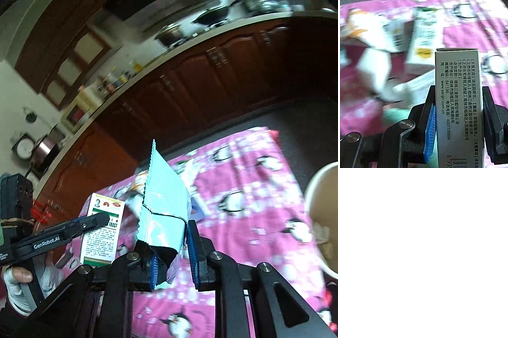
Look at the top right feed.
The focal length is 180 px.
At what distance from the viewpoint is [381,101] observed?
0.267m

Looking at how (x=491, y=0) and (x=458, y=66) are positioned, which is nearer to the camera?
(x=458, y=66)

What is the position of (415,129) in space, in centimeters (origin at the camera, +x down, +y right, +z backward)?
(2.3, -0.5, -8.8)

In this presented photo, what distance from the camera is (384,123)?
223 millimetres

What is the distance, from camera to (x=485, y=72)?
29.5 centimetres

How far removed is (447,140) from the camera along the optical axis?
3.97 inches

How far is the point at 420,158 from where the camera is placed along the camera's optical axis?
0.076m

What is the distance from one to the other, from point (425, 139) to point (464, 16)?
317 mm

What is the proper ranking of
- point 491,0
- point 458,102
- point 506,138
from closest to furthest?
point 506,138, point 458,102, point 491,0

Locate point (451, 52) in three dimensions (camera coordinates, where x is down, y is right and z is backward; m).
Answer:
(-0.019, 0.016, -0.105)

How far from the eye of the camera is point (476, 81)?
0.101 metres

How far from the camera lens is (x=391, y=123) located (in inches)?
8.35

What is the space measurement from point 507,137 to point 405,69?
0.223 m

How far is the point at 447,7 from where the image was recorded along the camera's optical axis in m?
0.346

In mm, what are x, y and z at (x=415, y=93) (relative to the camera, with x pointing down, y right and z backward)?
(13, -11, -237)

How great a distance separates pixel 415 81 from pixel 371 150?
16.6cm

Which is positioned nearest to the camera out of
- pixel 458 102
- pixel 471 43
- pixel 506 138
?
pixel 506 138

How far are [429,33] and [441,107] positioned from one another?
0.195 m

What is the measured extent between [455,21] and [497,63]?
0.117 m

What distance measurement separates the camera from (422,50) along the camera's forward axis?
26.1 cm

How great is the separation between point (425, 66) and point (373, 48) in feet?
0.255

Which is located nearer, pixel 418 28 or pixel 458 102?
pixel 458 102

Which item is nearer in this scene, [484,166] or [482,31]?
[484,166]
